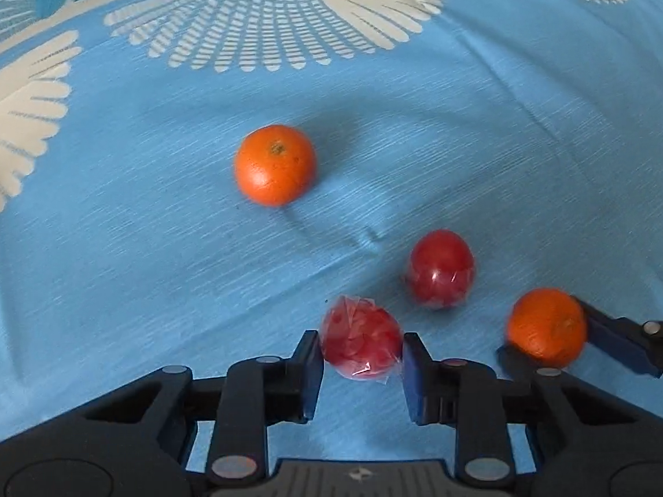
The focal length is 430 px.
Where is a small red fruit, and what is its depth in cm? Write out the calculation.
Position in the image: (441, 265)
Edges: (426, 305), (455, 233)
Span in pixels = √((455 - 426)² + (305 - 233)²) = 78 px
True span ≈ 3.2 cm
Depth = focal length × true span / span in pixels = 430 × 3.2 / 78 = 17.6 cm
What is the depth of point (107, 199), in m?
0.191
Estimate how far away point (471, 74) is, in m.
0.252
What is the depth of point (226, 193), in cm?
19.9
